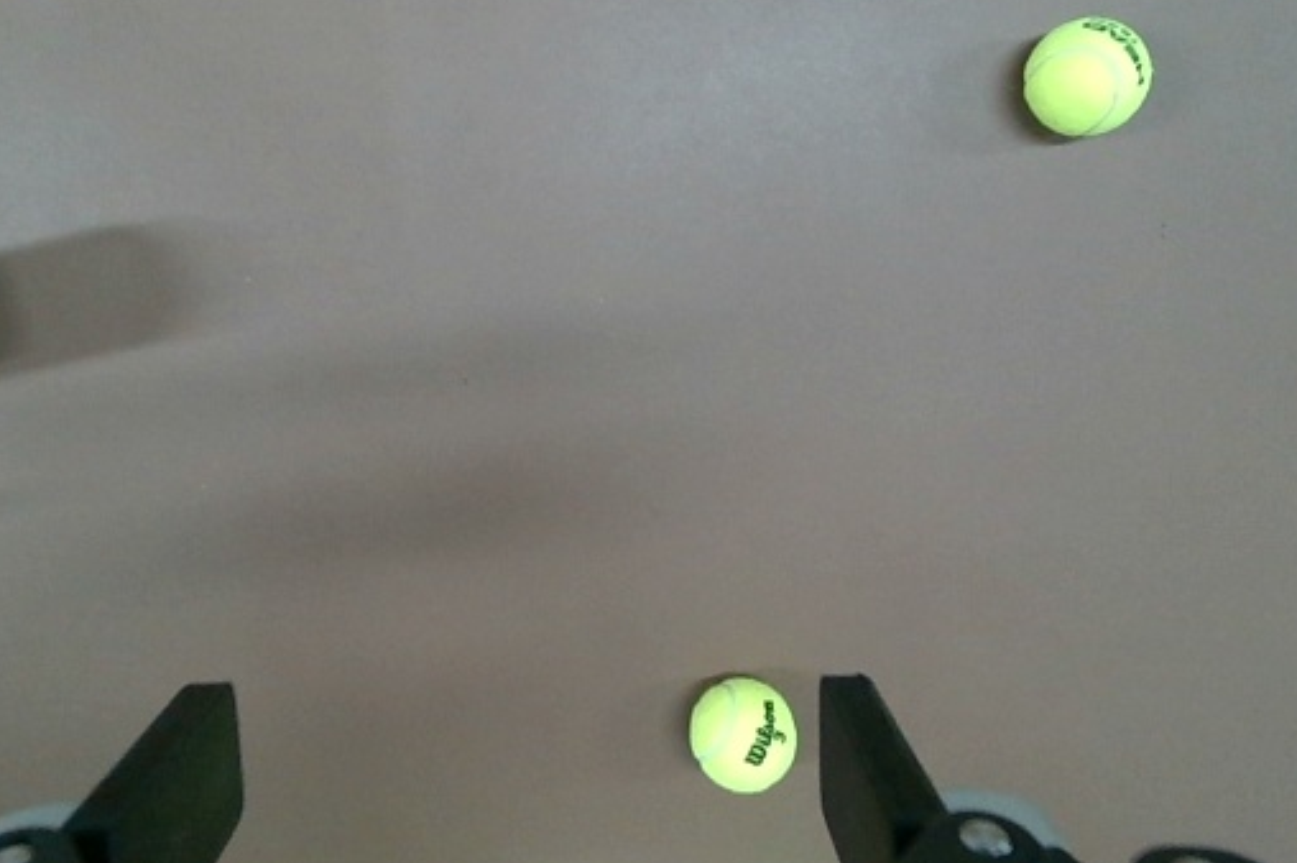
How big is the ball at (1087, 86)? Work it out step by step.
Actual size ≈ 6.4 cm
Endpoints: (1087, 19), (1087, 136)
Size in the image = 136 - 19 = 117 px
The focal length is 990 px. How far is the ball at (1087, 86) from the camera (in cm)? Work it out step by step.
Distance = focal length * actual size / size in the image = 990 * 6.4 / 117 = 54.2 cm
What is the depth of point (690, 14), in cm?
59.8
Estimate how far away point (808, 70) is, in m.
0.601
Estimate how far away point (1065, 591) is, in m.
0.647
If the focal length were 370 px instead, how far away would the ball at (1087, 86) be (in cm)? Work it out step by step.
Distance = focal length * actual size / size in the image = 370 * 6.4 / 117 = 20.2 cm
